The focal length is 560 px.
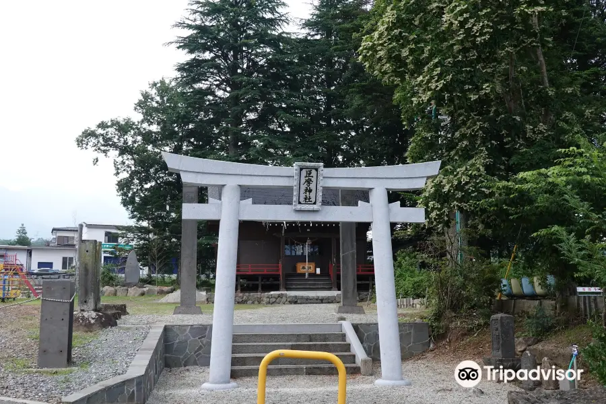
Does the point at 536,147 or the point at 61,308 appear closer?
the point at 61,308

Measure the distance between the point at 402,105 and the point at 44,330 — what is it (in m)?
10.3

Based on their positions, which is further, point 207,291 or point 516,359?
point 207,291

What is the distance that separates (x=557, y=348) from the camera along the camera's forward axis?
8617 mm

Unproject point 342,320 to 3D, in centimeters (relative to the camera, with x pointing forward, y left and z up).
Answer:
(1205, -85, -255)

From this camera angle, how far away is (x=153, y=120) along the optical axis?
108 feet

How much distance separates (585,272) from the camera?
7227mm

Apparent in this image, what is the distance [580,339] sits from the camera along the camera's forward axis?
8.77 metres

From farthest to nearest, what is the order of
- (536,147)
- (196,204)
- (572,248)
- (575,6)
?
1. (575,6)
2. (536,147)
3. (196,204)
4. (572,248)

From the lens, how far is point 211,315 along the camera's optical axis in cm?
1439

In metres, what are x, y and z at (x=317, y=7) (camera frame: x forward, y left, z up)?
(31.08, -0.80, 10.80)

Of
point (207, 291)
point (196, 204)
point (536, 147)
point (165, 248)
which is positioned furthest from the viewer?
point (165, 248)

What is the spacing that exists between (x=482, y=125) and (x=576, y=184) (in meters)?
3.20

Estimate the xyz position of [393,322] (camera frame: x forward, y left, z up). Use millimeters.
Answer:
(8898, -1441, -1913)

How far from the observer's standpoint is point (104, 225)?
1903 inches

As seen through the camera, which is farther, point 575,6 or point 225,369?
point 575,6

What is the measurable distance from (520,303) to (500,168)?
2.82m

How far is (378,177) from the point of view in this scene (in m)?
9.38

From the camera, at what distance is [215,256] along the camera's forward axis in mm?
29984

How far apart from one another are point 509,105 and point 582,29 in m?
5.76

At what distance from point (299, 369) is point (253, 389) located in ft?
5.71

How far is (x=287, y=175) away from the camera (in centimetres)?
930

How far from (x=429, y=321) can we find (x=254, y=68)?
20.6m
